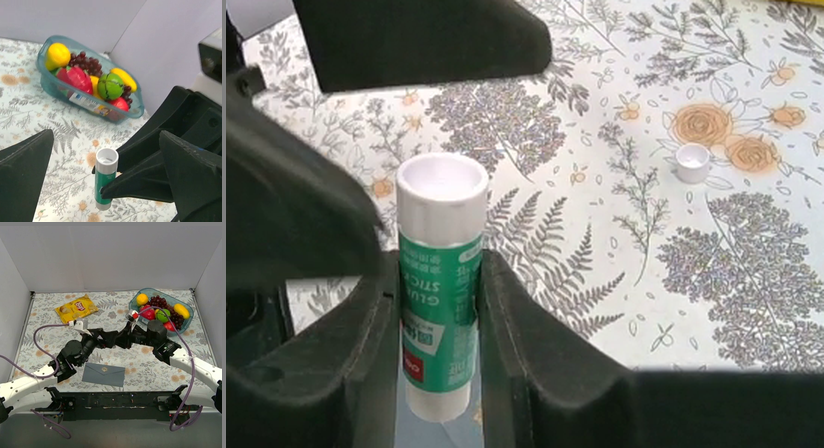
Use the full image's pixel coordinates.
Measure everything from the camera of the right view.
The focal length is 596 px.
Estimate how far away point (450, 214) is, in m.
0.120
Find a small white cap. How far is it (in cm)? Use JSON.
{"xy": [693, 163], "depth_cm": 39.4}
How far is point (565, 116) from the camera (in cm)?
46.7
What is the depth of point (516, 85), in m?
0.502
